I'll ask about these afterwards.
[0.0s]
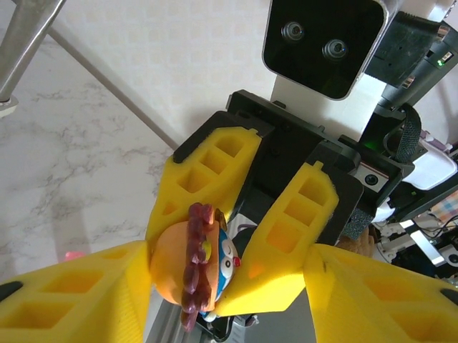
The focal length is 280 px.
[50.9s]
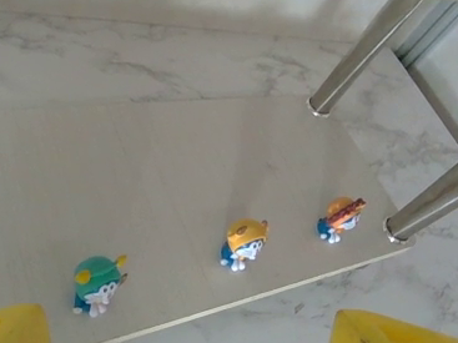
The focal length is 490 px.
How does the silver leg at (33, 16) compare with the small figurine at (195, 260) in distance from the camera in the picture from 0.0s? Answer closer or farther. Farther
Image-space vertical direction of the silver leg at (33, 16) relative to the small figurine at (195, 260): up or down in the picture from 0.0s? Up
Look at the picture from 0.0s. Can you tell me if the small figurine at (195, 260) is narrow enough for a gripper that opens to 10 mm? No
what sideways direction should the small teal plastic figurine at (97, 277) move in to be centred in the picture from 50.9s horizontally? Right
